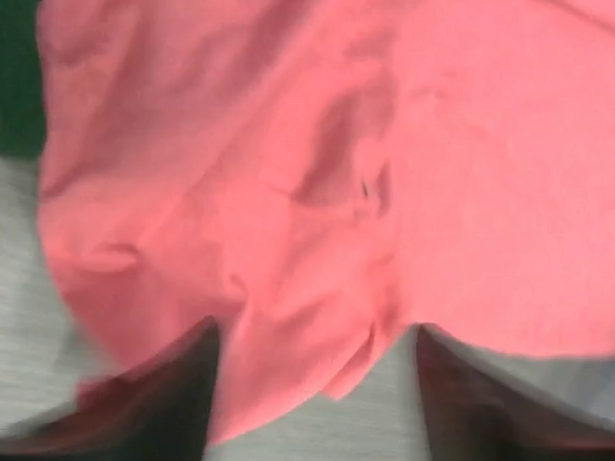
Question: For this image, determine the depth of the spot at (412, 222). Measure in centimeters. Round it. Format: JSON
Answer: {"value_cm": 31}

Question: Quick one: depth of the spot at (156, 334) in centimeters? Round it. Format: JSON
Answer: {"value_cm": 25}

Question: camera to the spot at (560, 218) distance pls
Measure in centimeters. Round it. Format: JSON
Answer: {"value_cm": 38}

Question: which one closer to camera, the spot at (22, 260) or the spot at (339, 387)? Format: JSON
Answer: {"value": "spot at (22, 260)"}

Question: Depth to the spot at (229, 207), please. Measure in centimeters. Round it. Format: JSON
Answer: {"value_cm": 25}

